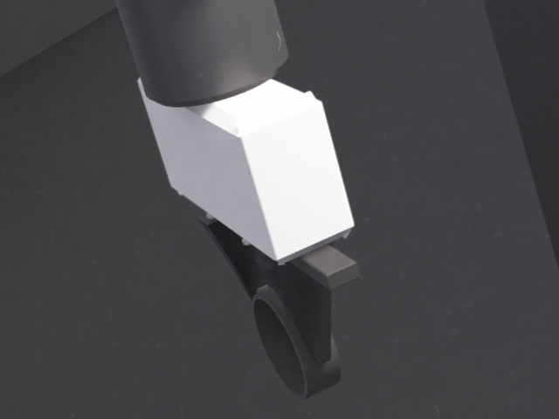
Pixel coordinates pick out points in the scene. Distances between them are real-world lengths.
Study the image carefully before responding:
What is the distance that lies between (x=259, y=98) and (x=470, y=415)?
1373 mm

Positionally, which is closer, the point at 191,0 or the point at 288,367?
the point at 191,0

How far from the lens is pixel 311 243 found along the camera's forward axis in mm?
439

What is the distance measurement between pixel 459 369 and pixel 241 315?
1.232 feet

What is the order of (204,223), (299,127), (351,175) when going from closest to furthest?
(299,127), (204,223), (351,175)

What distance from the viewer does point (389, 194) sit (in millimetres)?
2126

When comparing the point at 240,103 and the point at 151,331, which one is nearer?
the point at 240,103

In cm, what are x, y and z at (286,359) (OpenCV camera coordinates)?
(0.3, 5.8, 52.2)

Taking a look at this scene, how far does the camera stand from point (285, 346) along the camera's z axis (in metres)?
0.524

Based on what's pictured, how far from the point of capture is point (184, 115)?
46.4 cm

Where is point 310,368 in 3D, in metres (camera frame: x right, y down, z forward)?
(0.011, 0.057, 0.486)

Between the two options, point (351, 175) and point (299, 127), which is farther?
point (351, 175)

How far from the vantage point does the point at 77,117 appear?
2.595m

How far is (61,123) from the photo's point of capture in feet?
8.524

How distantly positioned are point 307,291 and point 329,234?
3.3cm

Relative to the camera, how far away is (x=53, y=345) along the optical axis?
2126mm

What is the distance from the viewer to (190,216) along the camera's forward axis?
2.251 metres

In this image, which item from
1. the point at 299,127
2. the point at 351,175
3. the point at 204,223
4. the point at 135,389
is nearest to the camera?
the point at 299,127

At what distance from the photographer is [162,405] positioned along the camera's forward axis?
1.949 m

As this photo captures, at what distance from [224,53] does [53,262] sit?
1.889m

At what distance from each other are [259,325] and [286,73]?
1.972 meters

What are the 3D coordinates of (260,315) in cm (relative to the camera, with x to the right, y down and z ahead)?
(-0.7, 4.1, 51.8)

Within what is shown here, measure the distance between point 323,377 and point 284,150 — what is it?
0.340 feet
